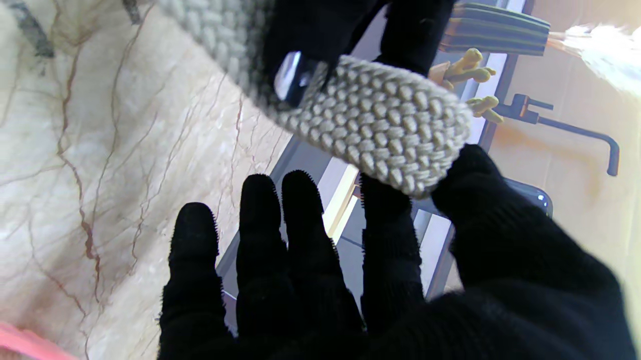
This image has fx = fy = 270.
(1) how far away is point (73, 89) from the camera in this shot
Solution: Approximately 157 mm.
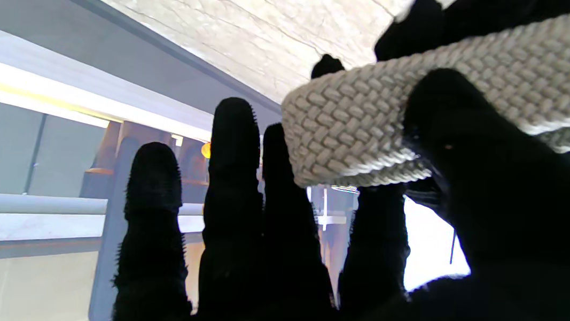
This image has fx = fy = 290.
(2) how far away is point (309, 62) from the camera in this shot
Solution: Approximately 417 mm.
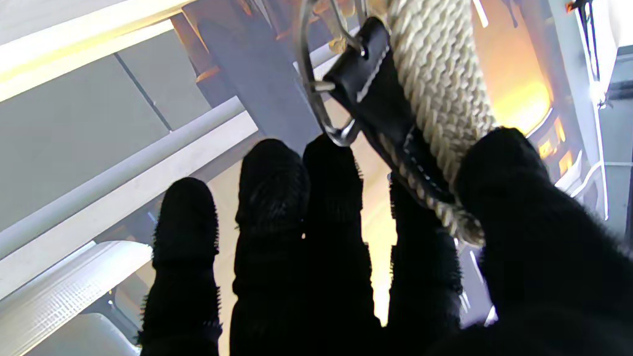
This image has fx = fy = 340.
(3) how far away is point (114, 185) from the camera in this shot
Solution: Approximately 320 mm.
